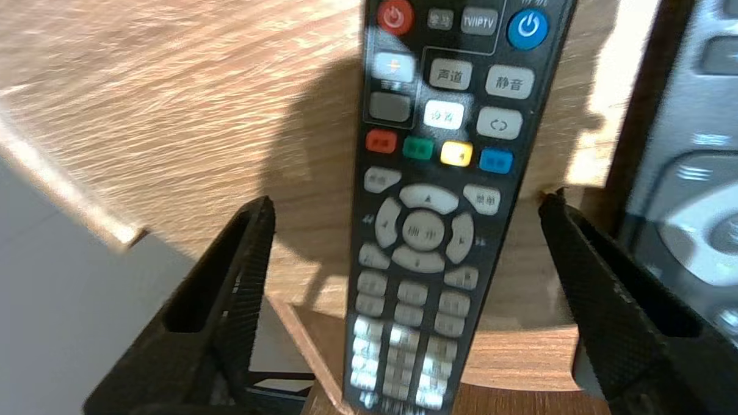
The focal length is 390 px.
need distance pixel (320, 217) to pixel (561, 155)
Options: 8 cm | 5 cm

8 cm

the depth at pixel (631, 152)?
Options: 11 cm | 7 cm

11 cm

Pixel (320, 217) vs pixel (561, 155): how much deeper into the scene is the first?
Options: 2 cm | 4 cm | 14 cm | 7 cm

4 cm

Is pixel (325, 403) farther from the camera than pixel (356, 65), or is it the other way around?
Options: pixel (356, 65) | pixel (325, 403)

pixel (325, 403)

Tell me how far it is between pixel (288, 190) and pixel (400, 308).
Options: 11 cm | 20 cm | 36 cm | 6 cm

6 cm

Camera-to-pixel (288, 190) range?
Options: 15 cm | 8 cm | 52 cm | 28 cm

15 cm

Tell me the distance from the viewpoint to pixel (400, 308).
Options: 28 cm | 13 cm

13 cm

